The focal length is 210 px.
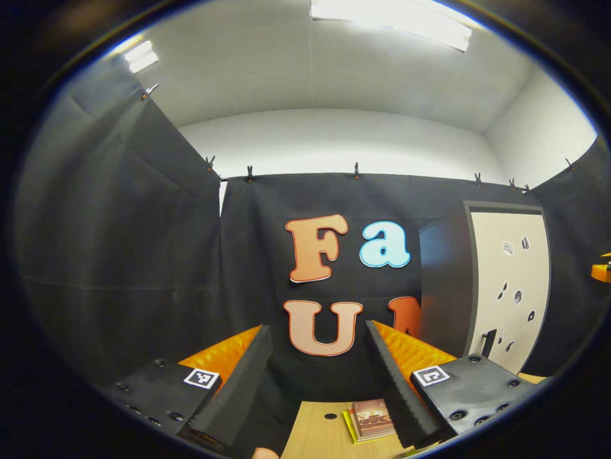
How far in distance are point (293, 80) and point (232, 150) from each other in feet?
2.91

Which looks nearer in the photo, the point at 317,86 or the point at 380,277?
the point at 380,277

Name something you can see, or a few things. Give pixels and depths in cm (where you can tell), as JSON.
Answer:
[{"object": "cabinet", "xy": [443, 287], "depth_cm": 47.8}, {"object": "wooden table", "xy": [317, 436]}, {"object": "dark handle", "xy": [489, 342]}]

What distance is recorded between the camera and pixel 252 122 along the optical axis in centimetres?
161.9

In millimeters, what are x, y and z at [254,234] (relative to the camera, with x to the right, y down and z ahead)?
(-238, 25, 935)

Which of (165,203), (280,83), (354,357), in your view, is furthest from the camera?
(280,83)

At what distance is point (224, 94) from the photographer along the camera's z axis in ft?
4.62

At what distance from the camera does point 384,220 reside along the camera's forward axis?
2.840 ft

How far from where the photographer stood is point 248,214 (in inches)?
37.75

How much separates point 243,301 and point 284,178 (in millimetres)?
701

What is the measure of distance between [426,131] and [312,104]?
111.8 cm

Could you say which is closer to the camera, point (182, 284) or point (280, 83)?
point (182, 284)

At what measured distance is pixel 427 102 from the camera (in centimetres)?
126.6

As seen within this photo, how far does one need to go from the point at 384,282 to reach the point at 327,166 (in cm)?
70.8

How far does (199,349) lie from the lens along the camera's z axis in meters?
0.54

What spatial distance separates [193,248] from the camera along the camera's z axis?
0.69 meters

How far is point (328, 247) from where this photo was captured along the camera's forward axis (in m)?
0.86

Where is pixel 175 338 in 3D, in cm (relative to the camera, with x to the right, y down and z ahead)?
(-40.6, 37.6, 44.2)
